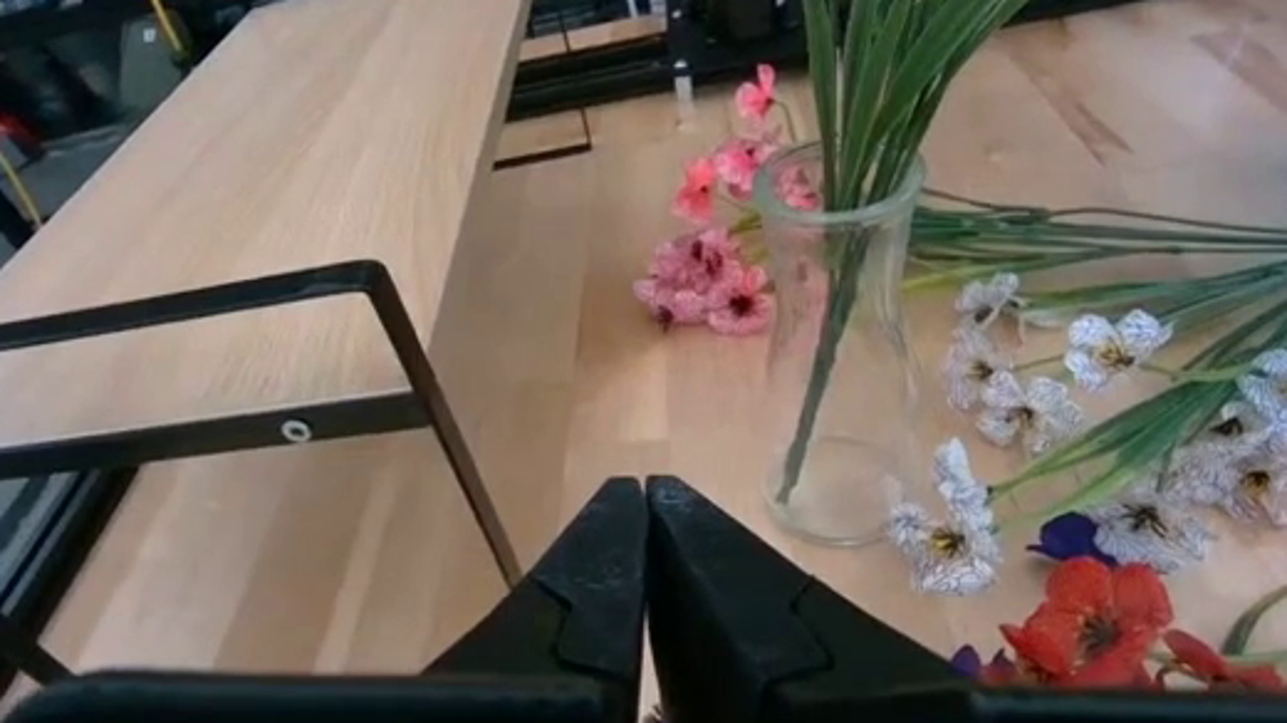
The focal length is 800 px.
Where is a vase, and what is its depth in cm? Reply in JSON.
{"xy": [840, 365], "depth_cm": 25.5}
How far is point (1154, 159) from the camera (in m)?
0.422
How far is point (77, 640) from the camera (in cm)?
35.9
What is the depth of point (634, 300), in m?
0.442
